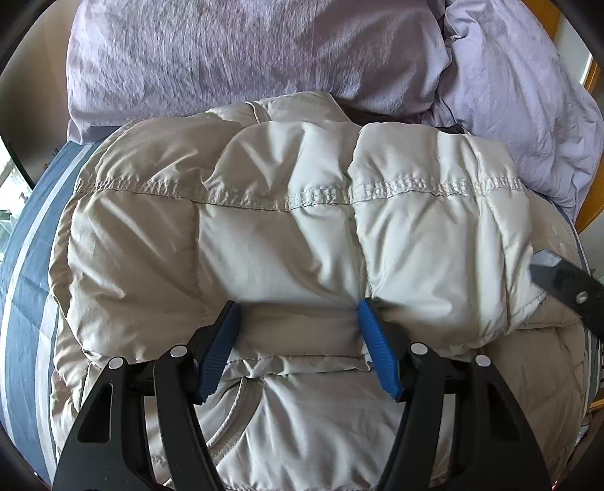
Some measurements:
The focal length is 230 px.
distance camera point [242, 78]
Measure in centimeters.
It's roughly 20.4 cm from the lens.
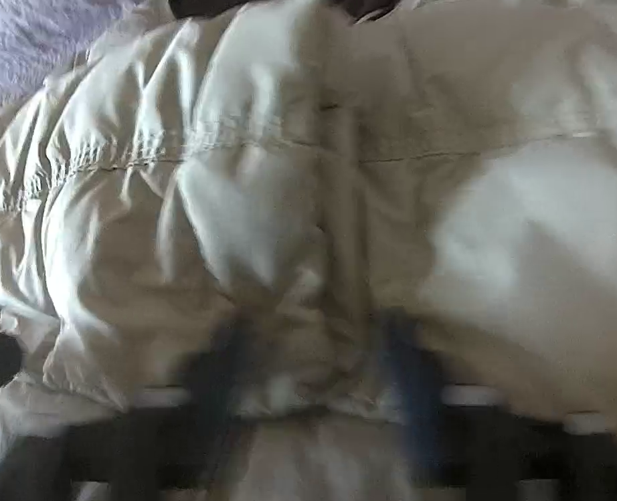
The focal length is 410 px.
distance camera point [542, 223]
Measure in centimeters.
It's roughly 10.7 cm from the lens.
